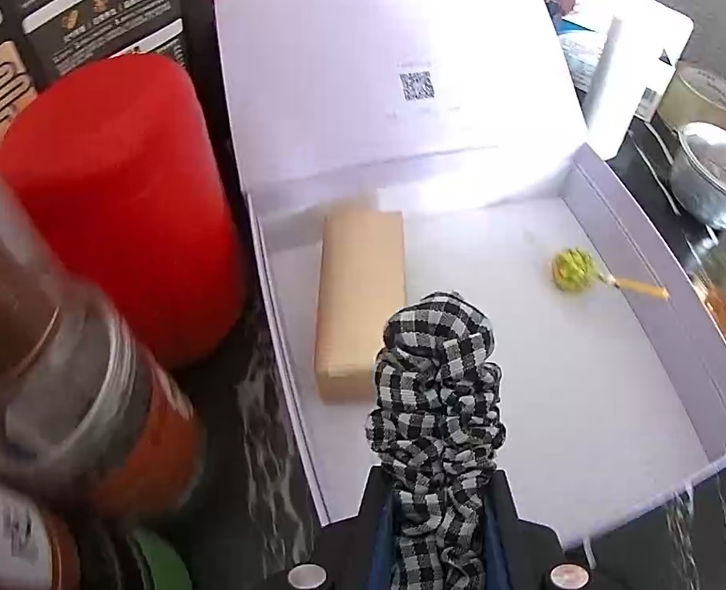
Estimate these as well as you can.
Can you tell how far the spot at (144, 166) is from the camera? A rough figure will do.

~17cm.

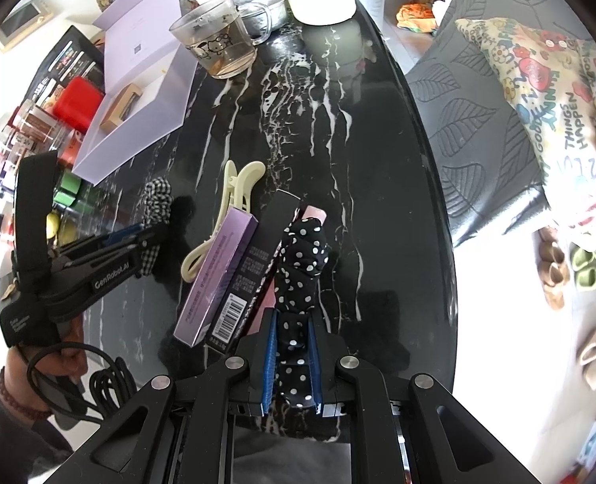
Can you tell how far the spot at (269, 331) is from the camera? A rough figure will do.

~9cm.

